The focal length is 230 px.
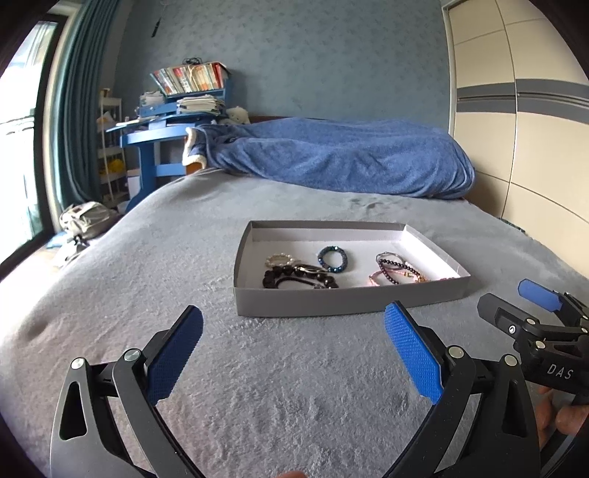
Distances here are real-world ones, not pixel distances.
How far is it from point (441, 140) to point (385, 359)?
112.4cm

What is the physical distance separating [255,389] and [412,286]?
18.5 centimetres

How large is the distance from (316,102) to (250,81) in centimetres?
54.0

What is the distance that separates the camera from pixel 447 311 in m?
0.225

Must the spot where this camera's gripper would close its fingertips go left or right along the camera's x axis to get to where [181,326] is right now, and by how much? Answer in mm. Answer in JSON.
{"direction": "left", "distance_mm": 49}

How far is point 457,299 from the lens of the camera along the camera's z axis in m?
0.244

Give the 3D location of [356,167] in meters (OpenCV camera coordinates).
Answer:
(0.264, -0.325, 0.907)

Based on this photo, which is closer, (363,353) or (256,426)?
(256,426)

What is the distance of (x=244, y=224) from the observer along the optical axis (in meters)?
0.454

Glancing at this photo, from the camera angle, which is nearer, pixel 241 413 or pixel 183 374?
pixel 241 413

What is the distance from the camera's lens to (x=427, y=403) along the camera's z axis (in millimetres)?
122

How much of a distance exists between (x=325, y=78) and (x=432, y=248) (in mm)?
1669

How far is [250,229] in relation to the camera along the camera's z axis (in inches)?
14.25

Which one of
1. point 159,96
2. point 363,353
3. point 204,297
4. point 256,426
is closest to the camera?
point 256,426

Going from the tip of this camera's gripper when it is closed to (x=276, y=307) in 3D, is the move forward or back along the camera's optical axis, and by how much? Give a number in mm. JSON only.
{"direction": "forward", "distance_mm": 80}

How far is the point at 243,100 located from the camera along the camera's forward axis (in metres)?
1.474

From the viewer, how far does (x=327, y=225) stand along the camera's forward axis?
1.264ft

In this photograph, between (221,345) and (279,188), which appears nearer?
(221,345)

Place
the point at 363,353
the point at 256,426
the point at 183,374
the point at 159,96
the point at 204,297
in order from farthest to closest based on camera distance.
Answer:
the point at 159,96 > the point at 204,297 > the point at 363,353 > the point at 183,374 > the point at 256,426

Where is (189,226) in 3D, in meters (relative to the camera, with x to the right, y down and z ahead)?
(-0.209, -0.034, 0.418)

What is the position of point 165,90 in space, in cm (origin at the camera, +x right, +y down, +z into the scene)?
(-98.0, -115.3, 121.4)

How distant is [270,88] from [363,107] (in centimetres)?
73.8

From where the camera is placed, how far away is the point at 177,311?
0.686 ft

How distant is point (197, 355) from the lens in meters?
0.165

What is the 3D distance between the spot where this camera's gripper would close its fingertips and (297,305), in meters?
0.084

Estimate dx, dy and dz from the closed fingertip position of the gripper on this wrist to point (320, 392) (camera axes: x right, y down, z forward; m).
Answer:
(0.020, 0.078, 0.013)

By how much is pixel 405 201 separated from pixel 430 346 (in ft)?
2.697
